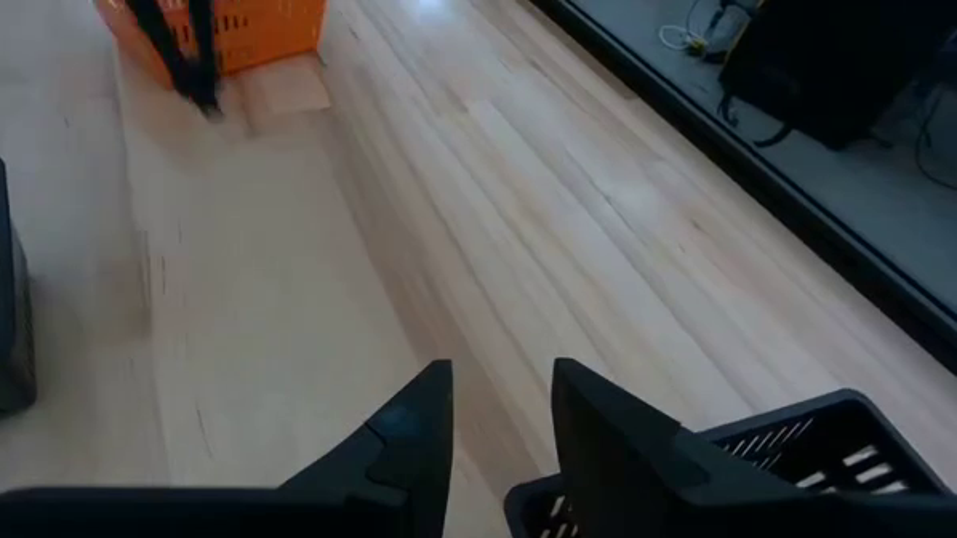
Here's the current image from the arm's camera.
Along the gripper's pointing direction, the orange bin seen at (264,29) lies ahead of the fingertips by 32.2 centimeters.
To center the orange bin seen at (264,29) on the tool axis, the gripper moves 14.5 centimeters to the left and 10.1 centimeters up.
